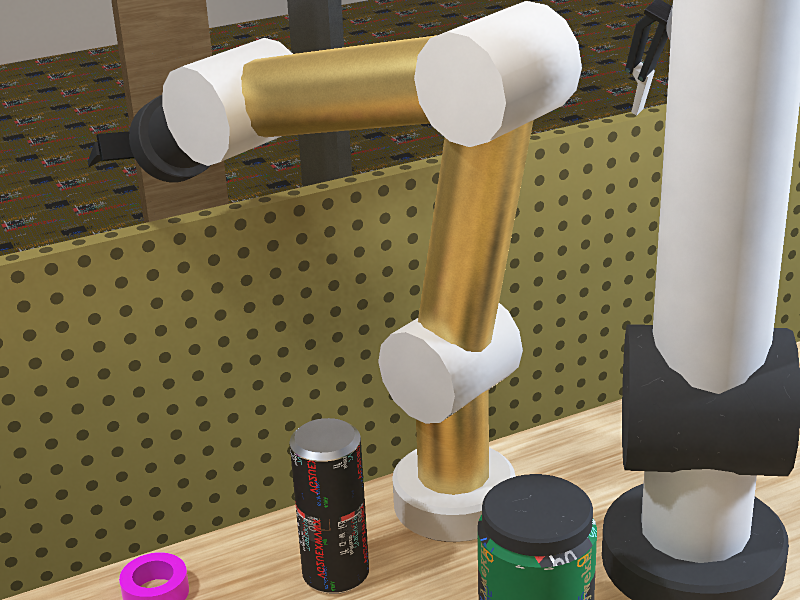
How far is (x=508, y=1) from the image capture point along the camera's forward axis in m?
5.557

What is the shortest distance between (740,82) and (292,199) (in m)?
0.573

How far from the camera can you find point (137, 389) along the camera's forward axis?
129.4cm

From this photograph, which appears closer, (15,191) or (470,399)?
(470,399)

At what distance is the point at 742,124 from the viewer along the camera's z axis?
2.675ft

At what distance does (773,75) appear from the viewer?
2.632 feet

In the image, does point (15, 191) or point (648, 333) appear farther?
point (15, 191)

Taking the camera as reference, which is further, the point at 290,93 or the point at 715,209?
the point at 290,93

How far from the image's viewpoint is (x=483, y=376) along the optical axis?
1.016m

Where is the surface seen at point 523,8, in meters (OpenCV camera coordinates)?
(0.084, -0.198, 0.896)

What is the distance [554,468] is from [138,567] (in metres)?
0.368

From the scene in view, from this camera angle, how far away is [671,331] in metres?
0.910

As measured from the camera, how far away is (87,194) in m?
3.957

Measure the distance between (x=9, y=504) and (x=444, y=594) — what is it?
0.493 m

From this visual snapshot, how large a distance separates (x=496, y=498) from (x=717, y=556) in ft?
0.623

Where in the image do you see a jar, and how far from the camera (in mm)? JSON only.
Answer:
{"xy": [536, 541], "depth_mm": 881}

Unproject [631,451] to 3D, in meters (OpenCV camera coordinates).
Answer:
(0.164, 0.107, 0.935)

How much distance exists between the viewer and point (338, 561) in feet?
3.299
